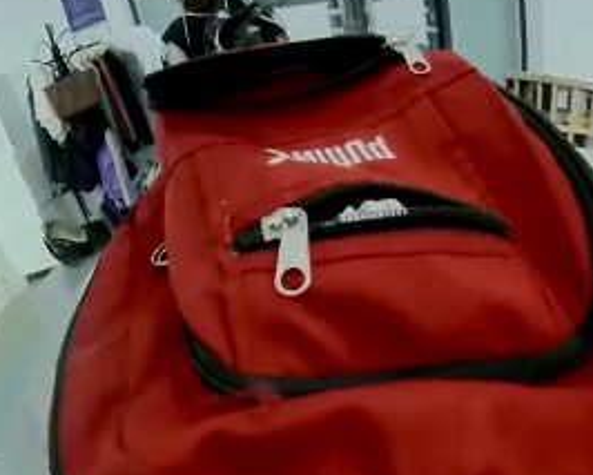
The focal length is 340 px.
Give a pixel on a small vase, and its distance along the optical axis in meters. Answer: can't see any small vase
